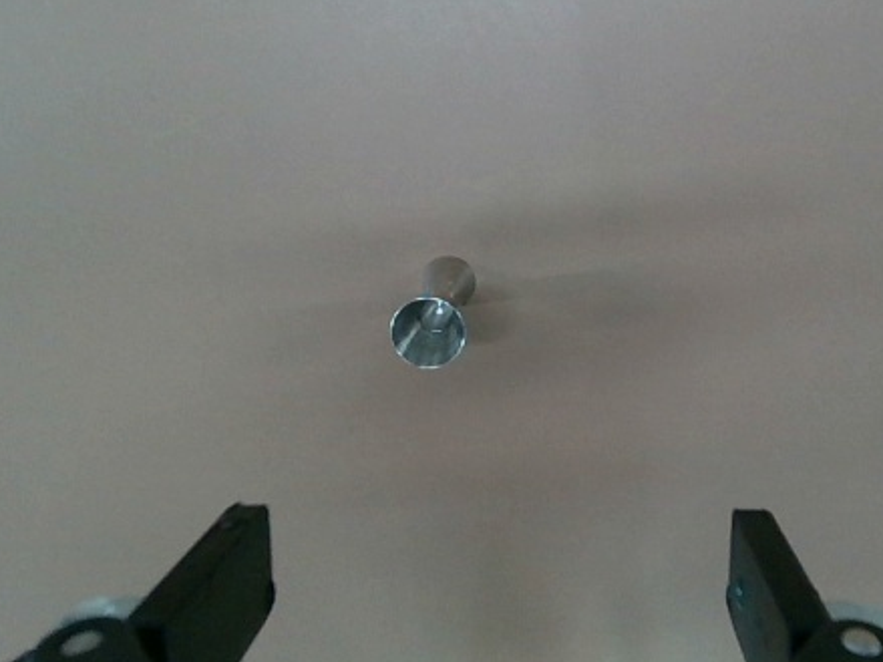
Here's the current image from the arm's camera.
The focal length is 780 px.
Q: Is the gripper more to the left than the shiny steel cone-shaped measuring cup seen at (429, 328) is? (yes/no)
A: No.
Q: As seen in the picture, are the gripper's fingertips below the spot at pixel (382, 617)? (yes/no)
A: No.
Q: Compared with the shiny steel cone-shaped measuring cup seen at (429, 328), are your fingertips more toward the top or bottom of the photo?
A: Bottom.
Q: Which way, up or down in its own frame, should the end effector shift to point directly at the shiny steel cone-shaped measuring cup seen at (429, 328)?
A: down
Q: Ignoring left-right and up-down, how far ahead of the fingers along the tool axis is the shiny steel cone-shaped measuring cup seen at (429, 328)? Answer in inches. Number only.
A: 13.3
